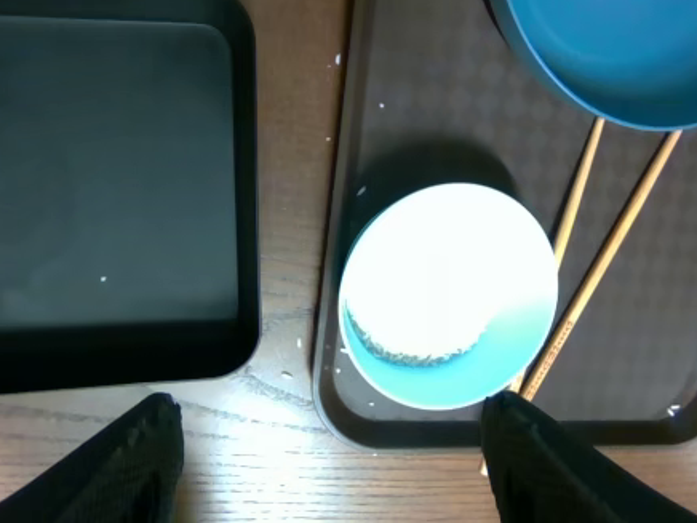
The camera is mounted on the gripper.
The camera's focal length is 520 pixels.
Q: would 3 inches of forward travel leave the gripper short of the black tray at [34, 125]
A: yes
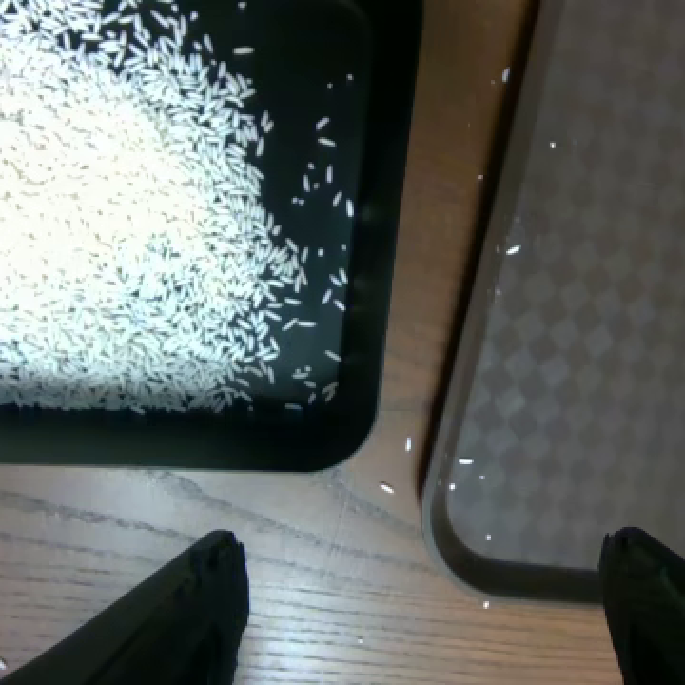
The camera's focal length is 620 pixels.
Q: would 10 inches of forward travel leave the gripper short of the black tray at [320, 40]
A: no
